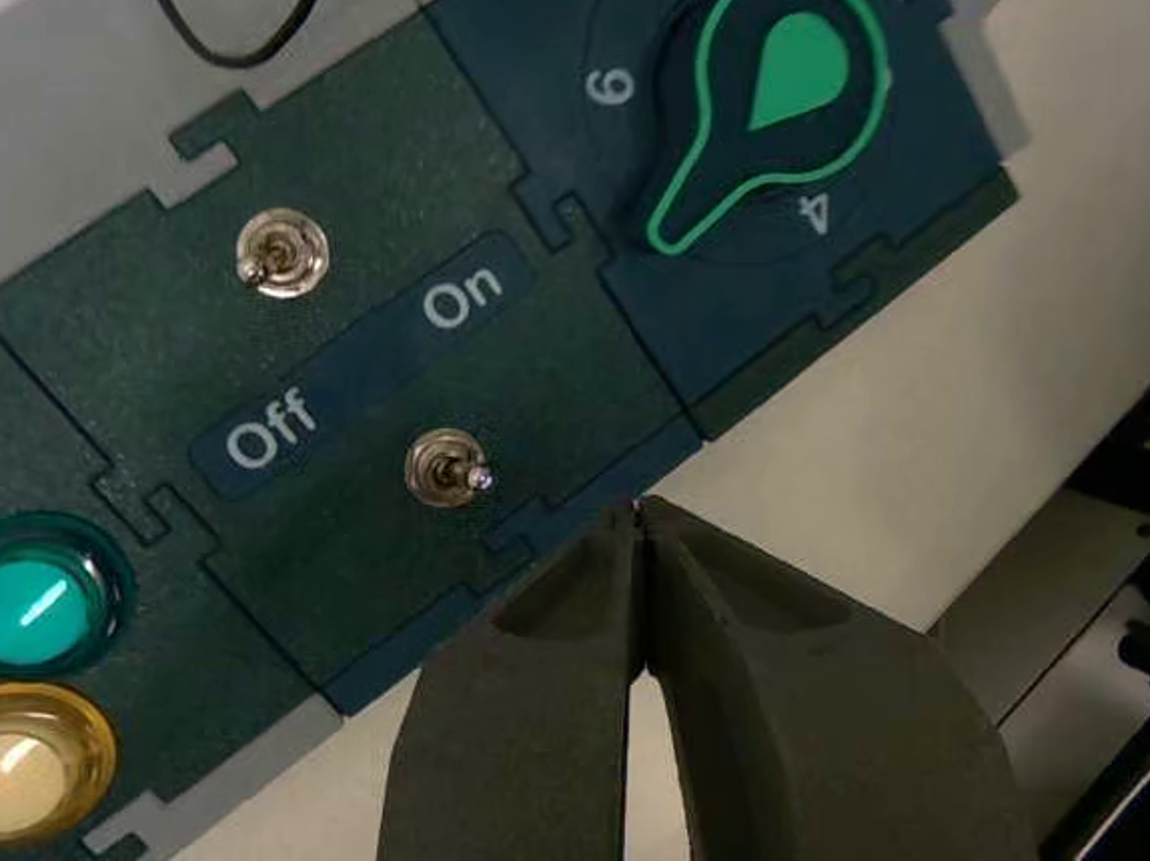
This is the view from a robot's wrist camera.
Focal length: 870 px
Prompt: Tell me the width of the top switch in the real world. Measure in cm.
Response: Probably around 1.9cm.

Prompt: Tell me the distance between the camera and the top switch. Measure in cm.
Response: Looks like 18.5cm.

